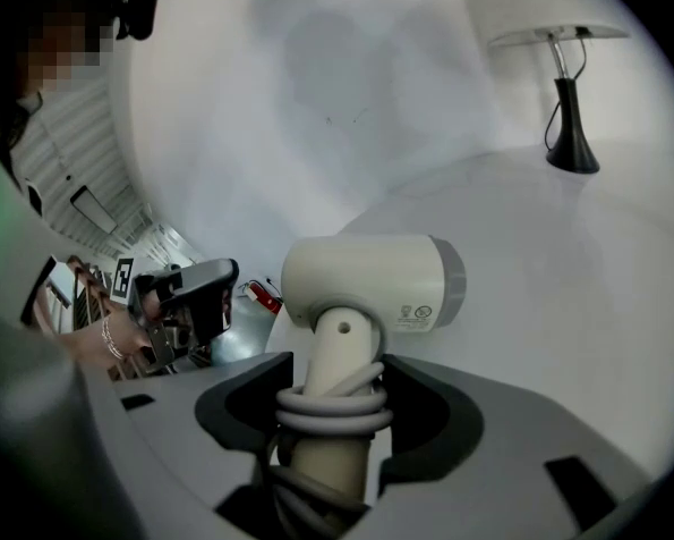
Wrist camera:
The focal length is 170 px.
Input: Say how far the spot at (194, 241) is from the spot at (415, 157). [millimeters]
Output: 2543 millimeters
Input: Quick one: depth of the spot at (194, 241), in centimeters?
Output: 185.5 centimeters
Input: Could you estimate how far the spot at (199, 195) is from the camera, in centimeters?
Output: 90.6 centimeters
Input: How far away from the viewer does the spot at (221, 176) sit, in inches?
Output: 26.7 inches
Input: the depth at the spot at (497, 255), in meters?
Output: 0.145 meters
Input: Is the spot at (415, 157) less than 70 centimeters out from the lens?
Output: yes
